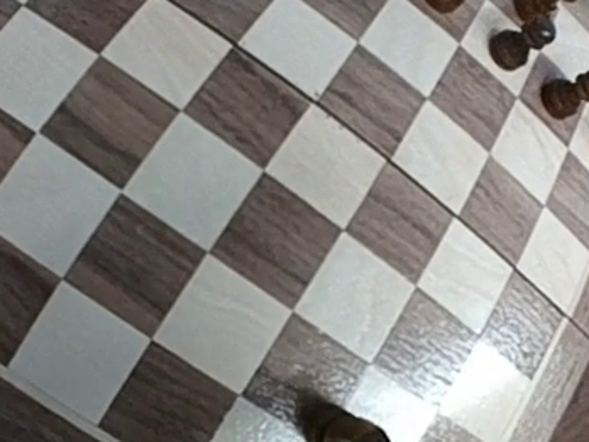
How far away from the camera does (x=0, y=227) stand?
0.480 feet

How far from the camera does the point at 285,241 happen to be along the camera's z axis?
6.72 inches

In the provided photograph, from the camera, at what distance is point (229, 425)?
0.518 ft

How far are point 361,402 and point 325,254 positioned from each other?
0.047 metres

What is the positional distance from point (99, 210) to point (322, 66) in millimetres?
84

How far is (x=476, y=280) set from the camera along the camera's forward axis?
190 millimetres

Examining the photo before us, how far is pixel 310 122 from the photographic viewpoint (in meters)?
0.178

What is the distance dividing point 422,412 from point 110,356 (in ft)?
0.331

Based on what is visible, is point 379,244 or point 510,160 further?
point 510,160

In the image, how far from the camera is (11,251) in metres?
0.146

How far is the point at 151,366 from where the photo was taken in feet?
0.504

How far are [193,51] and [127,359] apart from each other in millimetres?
94

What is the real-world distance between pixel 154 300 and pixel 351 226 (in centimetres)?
6.4

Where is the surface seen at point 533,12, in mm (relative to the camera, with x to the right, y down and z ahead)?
(97, -87, 210)

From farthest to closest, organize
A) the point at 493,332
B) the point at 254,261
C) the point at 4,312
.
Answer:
the point at 493,332
the point at 254,261
the point at 4,312

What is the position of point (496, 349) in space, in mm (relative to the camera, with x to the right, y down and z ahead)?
(72, 44, 189)

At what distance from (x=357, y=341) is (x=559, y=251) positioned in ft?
0.301

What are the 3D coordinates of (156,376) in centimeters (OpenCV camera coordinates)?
(-3.9, 4.4, 15.4)

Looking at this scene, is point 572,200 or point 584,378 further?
point 584,378

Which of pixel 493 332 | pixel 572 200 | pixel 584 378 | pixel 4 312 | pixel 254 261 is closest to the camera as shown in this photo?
pixel 4 312

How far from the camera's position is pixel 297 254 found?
0.171m

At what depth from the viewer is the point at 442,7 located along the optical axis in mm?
200

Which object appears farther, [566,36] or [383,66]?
[566,36]
